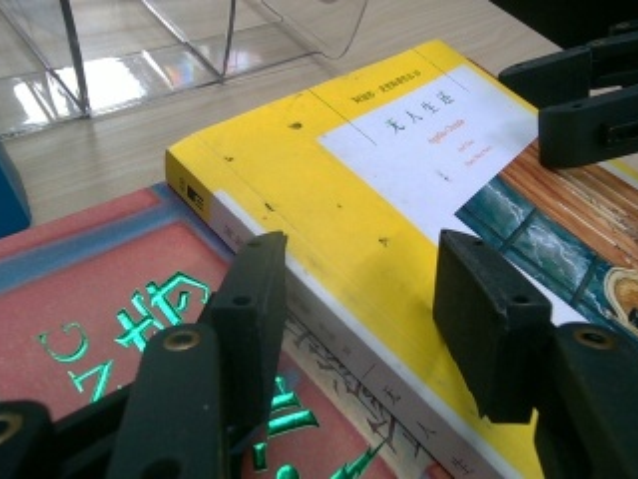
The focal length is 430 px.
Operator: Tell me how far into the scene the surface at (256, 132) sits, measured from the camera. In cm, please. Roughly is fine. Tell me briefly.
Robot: The camera sees the surface at (256, 132) at a depth of 13 cm.
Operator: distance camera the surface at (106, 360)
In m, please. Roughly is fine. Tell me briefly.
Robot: The surface at (106, 360) sits 0.10 m from the camera.
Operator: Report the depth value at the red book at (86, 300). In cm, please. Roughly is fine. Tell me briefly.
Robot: The red book at (86, 300) is at a depth of 10 cm.
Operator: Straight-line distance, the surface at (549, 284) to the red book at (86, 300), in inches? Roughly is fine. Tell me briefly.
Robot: The distance from the surface at (549, 284) to the red book at (86, 300) is 5 in.
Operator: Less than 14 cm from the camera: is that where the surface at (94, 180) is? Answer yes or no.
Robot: No
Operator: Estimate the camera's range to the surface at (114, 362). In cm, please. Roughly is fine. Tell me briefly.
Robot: The surface at (114, 362) sits 10 cm from the camera.
